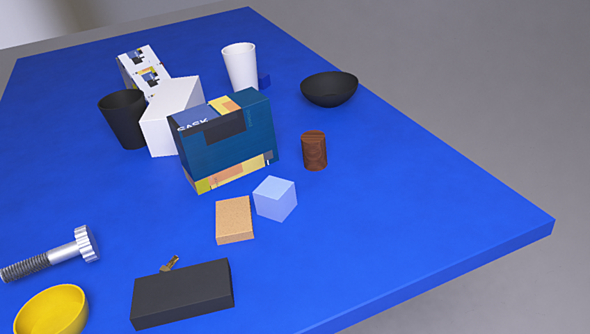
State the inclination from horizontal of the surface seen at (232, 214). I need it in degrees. 0°.
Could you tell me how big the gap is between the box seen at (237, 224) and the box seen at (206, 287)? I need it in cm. 4.5 centimeters.
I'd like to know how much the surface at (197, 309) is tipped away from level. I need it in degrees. 90°.
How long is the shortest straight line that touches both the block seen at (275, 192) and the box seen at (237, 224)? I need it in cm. 0.7 centimeters.
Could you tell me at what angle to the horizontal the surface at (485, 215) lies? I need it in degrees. 0°.
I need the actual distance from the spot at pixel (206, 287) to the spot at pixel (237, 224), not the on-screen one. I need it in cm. 10.9 centimeters.
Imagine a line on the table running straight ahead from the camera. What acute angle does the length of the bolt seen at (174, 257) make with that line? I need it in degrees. 28°.
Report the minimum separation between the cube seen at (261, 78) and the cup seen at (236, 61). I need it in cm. 2.5 centimeters.
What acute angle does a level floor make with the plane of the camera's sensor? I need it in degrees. 55°.
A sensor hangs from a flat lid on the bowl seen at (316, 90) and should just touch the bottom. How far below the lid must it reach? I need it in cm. 3.7 centimeters.
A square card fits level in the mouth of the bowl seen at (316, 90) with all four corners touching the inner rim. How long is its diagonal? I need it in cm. 11.1 centimeters.
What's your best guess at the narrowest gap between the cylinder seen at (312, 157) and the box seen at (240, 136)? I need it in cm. 4.4 centimeters.
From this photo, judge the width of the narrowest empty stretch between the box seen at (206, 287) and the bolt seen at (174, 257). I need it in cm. 1.0 centimeters.
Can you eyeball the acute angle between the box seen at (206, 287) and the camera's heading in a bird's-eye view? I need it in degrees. 83°.
